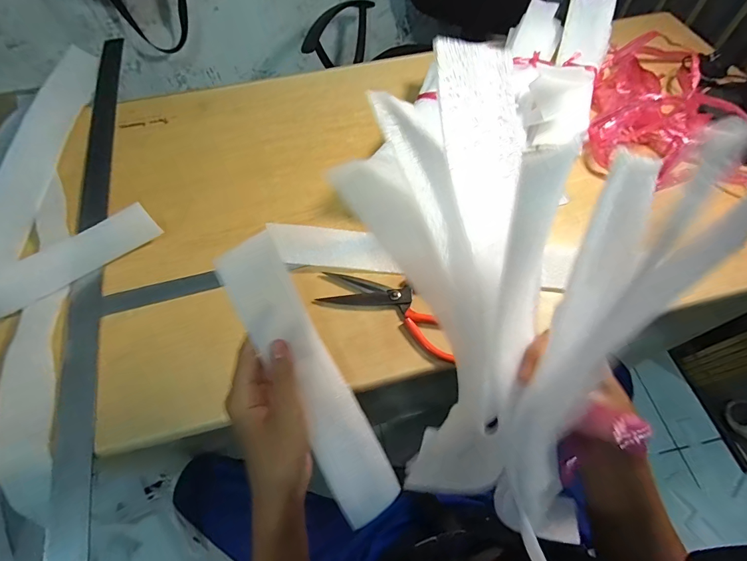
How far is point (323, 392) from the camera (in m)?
0.33
